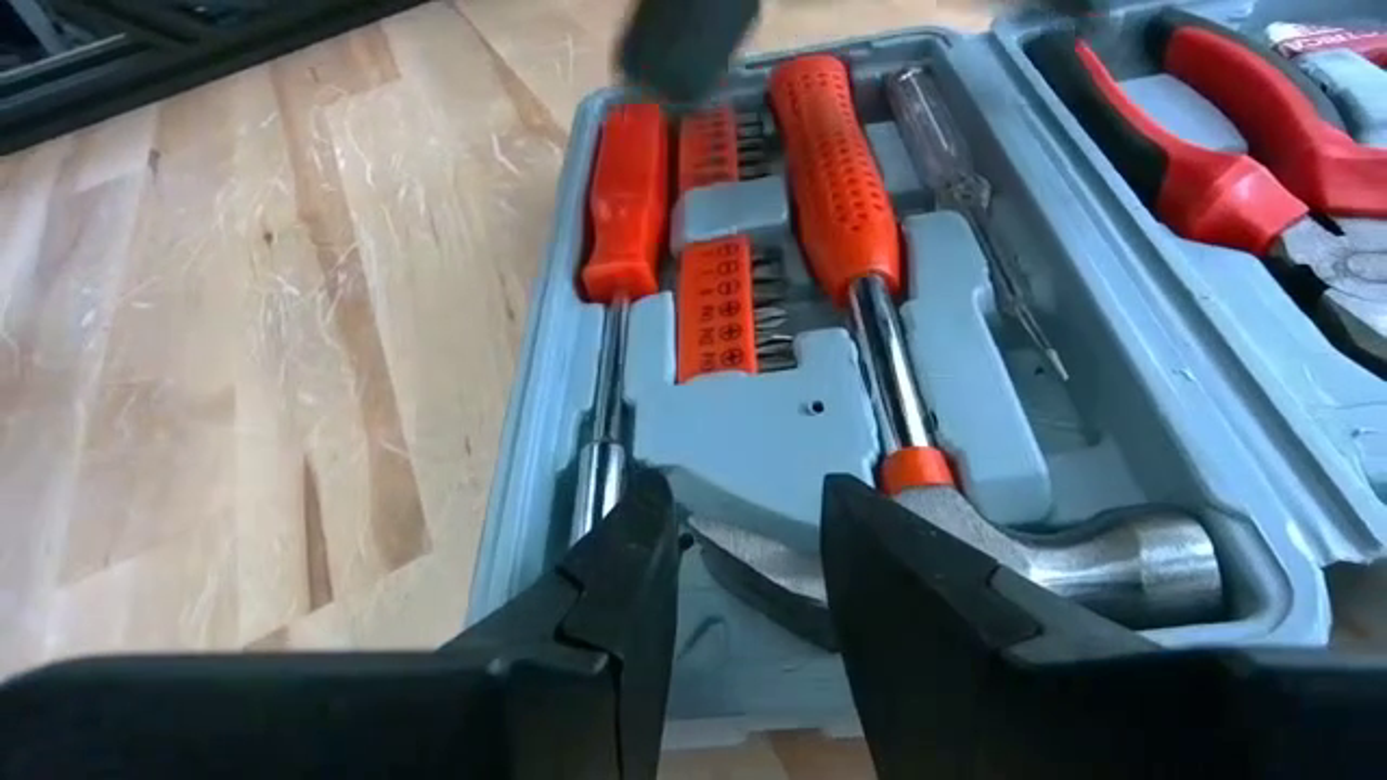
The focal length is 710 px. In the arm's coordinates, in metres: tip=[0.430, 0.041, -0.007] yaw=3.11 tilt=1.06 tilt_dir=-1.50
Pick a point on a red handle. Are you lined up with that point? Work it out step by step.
Red handle: at (1253, 85)
Going straight down, the gripper lands at: (764, 517)
Gap right in the image ≈ 0.107 m
Gap up in the image ≈ 0.086 m
Image right, in the arm's axes = (cos(yaw), sin(yaw)) = (cos(3.11), sin(3.11)) = (-1.000, 0.032)
Image up, in the arm's axes = (-sin(yaw), cos(yaw)) = (-0.032, -1.000)
Move = gap right × image right + gap up × image up = 0.107 × (-1.000, 0.032) + 0.086 × (-0.032, -1.000) = (-0.110, -0.083) m
New position = tip + move = (0.430, 0.041) + (-0.110, -0.083) = (0.320, -0.042) m
Distance to move = √((-0.110)² + (-0.083)²) = 0.138 m
Lined up (within 0.02 m)? 0.138 ≥ 0.02, so no
